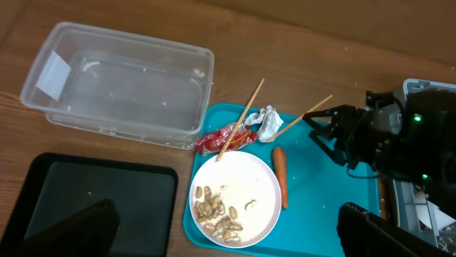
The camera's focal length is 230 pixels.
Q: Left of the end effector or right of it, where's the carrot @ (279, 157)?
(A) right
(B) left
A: A
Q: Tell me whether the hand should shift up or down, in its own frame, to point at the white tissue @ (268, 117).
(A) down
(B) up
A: A
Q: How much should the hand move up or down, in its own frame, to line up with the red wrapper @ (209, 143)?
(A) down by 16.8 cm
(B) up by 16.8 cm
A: A
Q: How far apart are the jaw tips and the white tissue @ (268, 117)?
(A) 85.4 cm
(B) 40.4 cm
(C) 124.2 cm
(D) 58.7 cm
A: B
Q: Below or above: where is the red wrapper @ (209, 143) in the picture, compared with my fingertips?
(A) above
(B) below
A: A
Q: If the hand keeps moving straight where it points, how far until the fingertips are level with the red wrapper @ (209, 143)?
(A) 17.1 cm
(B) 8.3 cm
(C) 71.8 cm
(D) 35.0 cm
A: D
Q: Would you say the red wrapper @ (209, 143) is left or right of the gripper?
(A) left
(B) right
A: A
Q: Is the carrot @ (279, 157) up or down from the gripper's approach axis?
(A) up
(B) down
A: B
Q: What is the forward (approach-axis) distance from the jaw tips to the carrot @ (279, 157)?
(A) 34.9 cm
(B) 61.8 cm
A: A
